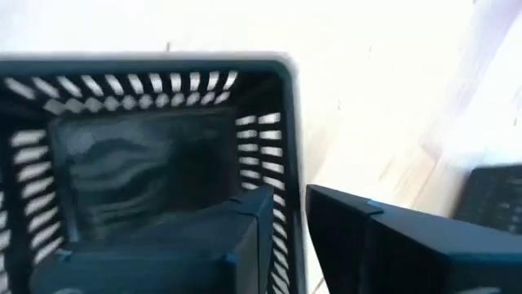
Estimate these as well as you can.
- Vertically, in the tool's frame, how far is it from the tool tip's line to the basket @ (207, 109)? [inches]
- That's 1.1 inches up, gripper frame.
- lateral delta fingertips to the basket @ (207, 109)
[inches]
- Maybe 1.6 inches left.
- Report the distance the basket @ (207, 109) lies ahead of the fingertips along the gripper's heading. [inches]
- 1.7 inches along the approach axis.
